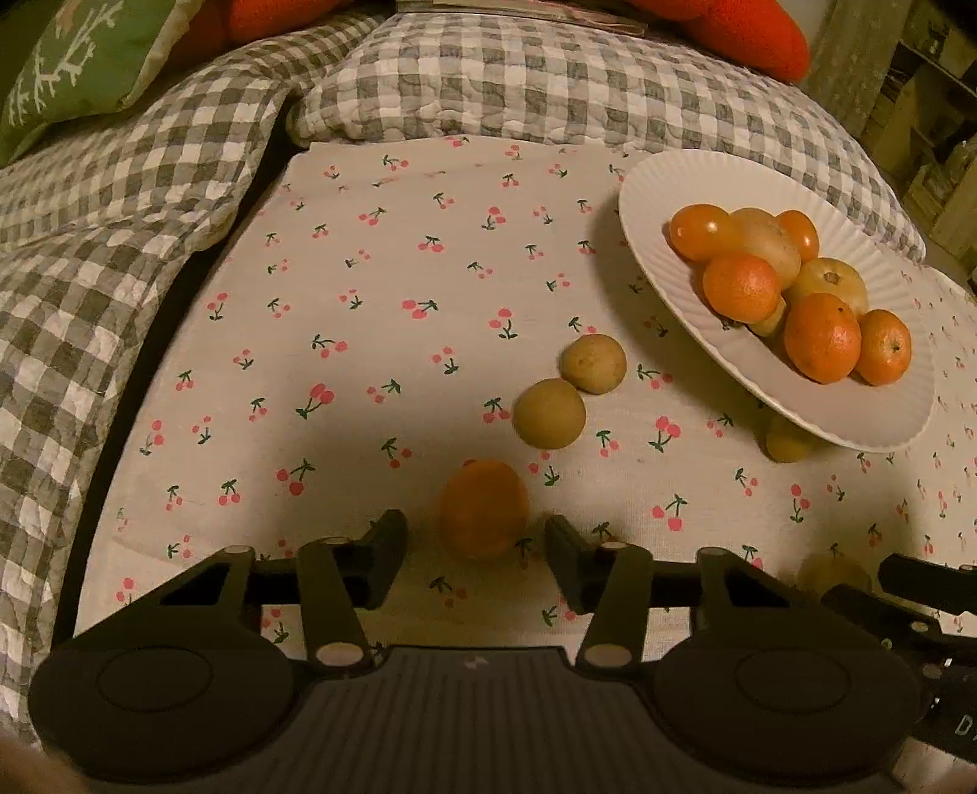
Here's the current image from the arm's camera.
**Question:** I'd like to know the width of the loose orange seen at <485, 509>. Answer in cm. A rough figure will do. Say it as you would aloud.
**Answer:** Three centimetres

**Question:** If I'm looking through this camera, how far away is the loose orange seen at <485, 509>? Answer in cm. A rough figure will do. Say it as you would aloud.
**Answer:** Fourteen centimetres

